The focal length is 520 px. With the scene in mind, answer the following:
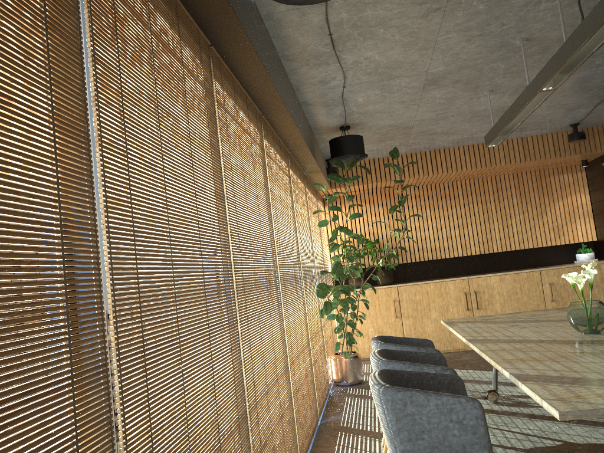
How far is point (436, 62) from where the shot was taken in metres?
4.99

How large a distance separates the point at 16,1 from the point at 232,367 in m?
1.98

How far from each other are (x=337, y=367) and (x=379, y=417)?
14.3ft

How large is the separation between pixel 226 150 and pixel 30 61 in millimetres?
1905

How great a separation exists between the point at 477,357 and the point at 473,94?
4.40 meters

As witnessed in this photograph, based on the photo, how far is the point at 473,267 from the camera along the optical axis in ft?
32.8

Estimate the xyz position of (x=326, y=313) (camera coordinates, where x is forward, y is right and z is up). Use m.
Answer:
(6.95, 0.33, -1.16)

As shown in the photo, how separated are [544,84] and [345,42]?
5.26 feet

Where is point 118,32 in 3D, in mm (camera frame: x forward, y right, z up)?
(1907, -668, 707)

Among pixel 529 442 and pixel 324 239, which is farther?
pixel 324 239

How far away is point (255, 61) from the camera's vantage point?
3.45m

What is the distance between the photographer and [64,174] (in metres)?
1.43

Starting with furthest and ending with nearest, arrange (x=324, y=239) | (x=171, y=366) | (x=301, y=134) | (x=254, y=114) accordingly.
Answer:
(x=324, y=239) > (x=301, y=134) > (x=254, y=114) > (x=171, y=366)

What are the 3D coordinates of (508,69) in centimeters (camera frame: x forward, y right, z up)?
(543, 214, 163)

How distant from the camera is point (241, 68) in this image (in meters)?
3.55

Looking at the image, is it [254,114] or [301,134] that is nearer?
[254,114]

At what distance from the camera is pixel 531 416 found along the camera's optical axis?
5132 millimetres

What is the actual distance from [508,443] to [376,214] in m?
6.01

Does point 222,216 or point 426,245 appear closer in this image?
point 222,216

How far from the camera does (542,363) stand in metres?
3.21

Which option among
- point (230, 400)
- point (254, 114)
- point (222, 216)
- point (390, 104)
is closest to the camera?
point (230, 400)

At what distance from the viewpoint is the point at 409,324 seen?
30.5ft

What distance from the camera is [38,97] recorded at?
1.36 m
